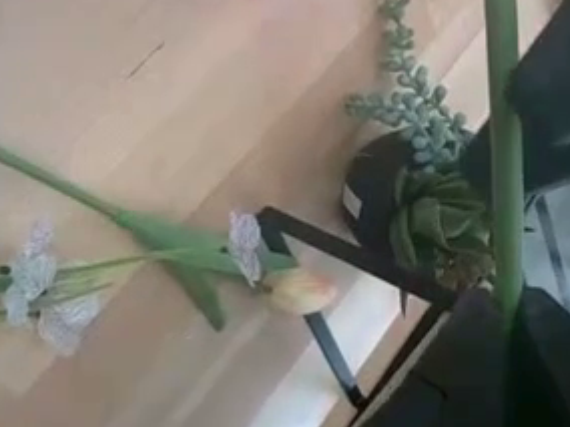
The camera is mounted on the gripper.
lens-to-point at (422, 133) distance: 0.363 m
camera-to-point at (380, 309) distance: 0.479 m
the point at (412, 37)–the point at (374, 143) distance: 0.075 m
